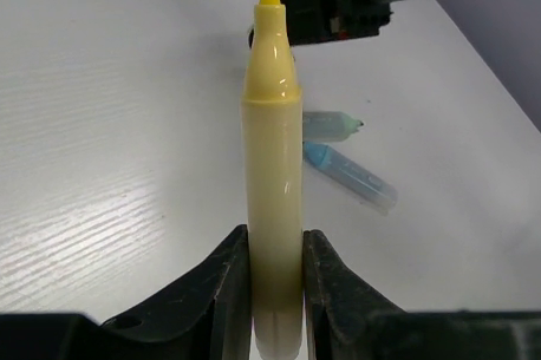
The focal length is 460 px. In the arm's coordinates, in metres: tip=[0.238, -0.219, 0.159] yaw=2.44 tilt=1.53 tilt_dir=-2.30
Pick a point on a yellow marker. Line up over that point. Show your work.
Yellow marker: at (272, 97)
Where the gripper would land: (154, 356)
Offset right in the picture ~ -0.028 m (measured parallel to the ground, though from here the point appears right of the landing spot)
Offset up in the picture ~ 0.001 m
Picture right, in the arm's axes = (cos(yaw), sin(yaw)) = (cos(2.44), sin(2.44)) = (-0.764, 0.645)
Picture up, in the arm's axes = (-sin(yaw), cos(yaw)) = (-0.645, -0.764)
Move = offset right * picture right + offset up * picture up = -0.028 * (-0.764, 0.645) + 0.001 * (-0.645, -0.764) = (0.021, -0.019) m
Target = tip + move = (0.238, -0.219) + (0.021, -0.019) = (0.259, -0.238) m
Length of the move = sqrt(0.021**2 + (-0.019)**2) = 0.028 m
Lined up before the move (within 0.02 m)? 0.028 >= 0.02, so no
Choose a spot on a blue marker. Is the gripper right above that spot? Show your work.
Blue marker: at (324, 158)
Where the gripper would land: (154, 356)
Offset right in the picture ~ 0.107 m
Offset up in the picture ~ 0.171 m
Picture right, in the arm's axes = (cos(yaw), sin(yaw)) = (cos(2.44), sin(2.44)) = (-0.764, 0.645)
Picture up, in the arm's axes = (-sin(yaw), cos(yaw)) = (-0.645, -0.764)
Move = offset right * picture right + offset up * picture up = 0.107 * (-0.764, 0.645) + 0.171 * (-0.645, -0.764) = (-0.192, -0.062) m
Target = tip + move = (0.238, -0.219) + (-0.192, -0.062) = (0.046, -0.281) m
Length of the move = sqrt((-0.192)**2 + (-0.062)**2) = 0.202 m
Lined up (within 0.02 m)? 0.202 >= 0.02, so no
